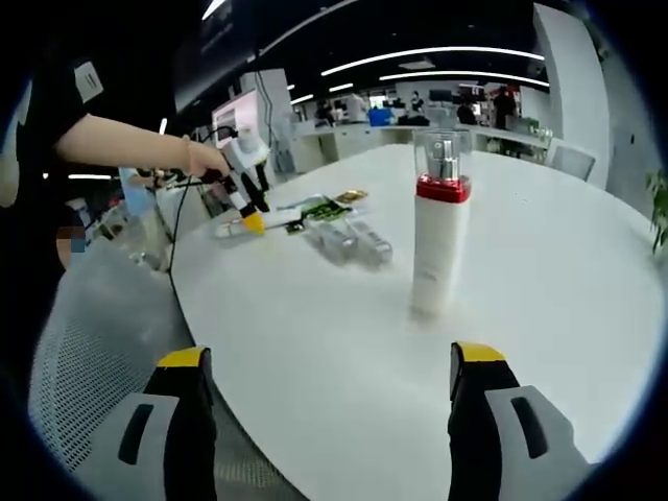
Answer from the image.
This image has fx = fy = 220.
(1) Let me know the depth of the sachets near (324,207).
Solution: 46.2 centimetres
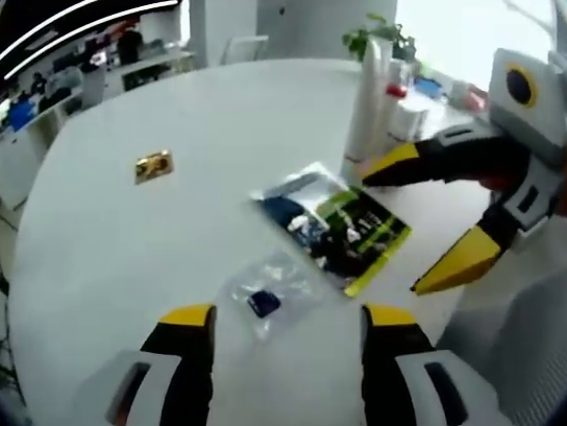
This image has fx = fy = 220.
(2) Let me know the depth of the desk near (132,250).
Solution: 19.8 centimetres
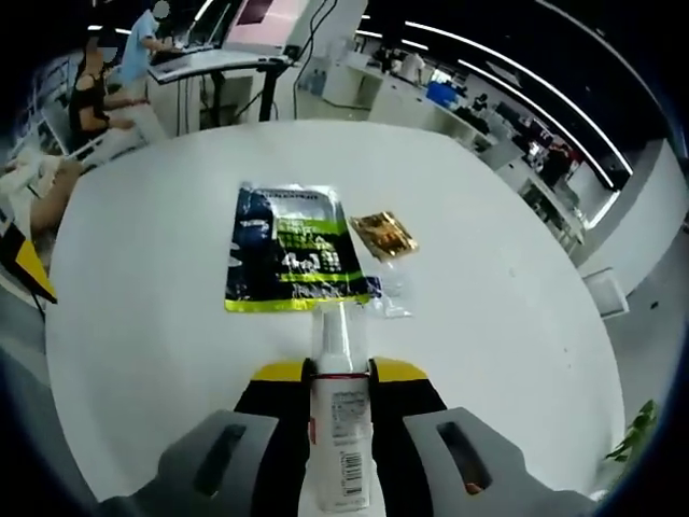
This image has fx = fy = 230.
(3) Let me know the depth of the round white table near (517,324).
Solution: 23.7 centimetres
